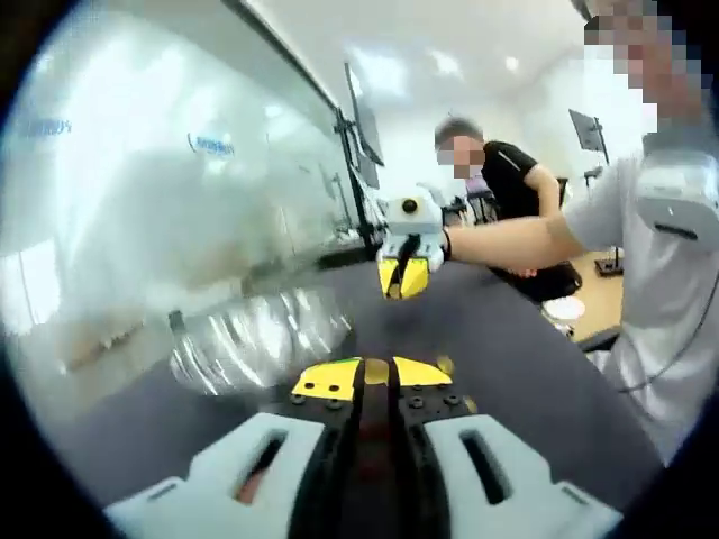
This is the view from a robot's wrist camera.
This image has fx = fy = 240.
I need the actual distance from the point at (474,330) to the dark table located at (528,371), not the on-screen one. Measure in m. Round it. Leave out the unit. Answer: 0.12
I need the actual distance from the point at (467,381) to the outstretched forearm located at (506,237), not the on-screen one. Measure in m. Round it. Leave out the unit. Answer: 0.26
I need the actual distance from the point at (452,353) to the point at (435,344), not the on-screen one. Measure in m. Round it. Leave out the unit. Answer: 0.04
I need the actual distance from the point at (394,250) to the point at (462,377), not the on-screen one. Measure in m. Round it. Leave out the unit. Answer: 0.19
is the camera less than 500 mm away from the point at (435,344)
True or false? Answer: True
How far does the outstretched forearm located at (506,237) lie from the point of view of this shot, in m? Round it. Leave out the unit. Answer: 0.36
